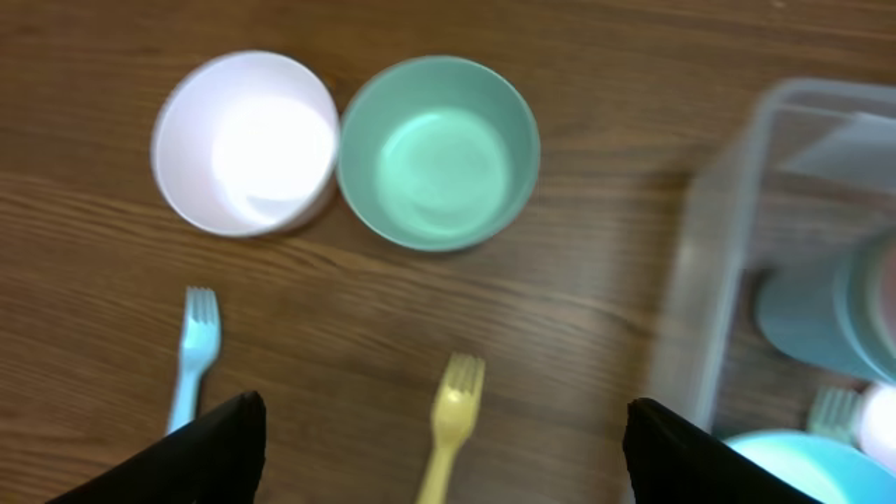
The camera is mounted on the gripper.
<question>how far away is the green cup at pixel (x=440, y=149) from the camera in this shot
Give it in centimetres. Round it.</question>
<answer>31</answer>
